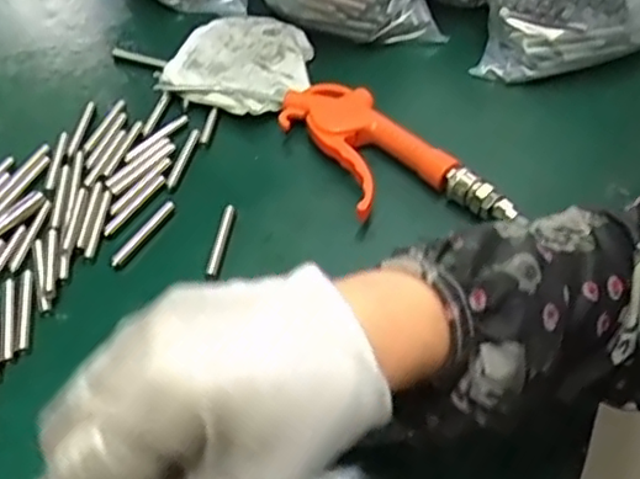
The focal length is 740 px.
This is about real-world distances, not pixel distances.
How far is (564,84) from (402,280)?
36.9 centimetres

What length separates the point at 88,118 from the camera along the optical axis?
22.08 inches

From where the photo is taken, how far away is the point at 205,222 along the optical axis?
48.6 centimetres

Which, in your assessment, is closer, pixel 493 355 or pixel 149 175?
pixel 493 355

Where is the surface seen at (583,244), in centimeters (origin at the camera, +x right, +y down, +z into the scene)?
(10.4, 0.2, 28.7)

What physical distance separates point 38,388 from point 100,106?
24.6 cm

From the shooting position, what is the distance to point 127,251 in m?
0.47

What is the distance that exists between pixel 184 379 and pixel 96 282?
0.858 ft

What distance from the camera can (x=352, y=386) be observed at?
23.0cm

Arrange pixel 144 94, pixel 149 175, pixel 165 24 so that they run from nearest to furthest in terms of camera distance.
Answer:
1. pixel 149 175
2. pixel 144 94
3. pixel 165 24

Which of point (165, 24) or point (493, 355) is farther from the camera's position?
point (165, 24)

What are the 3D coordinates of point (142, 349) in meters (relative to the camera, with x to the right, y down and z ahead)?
(-0.054, 0.033, 0.227)

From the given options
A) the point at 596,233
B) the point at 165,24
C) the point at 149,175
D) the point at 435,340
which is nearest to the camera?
the point at 435,340

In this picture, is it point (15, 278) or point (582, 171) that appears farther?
point (582, 171)

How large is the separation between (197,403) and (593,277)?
16.1 cm

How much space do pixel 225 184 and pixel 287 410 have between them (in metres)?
0.32

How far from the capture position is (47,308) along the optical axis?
442 millimetres

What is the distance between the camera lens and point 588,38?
0.56 metres

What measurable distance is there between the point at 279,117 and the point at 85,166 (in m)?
0.14

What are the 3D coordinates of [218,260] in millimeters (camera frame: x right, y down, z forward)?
(-63, 13, 459)

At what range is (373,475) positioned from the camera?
1.167 ft

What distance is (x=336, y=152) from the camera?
0.51 m

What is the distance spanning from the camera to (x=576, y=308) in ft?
0.91
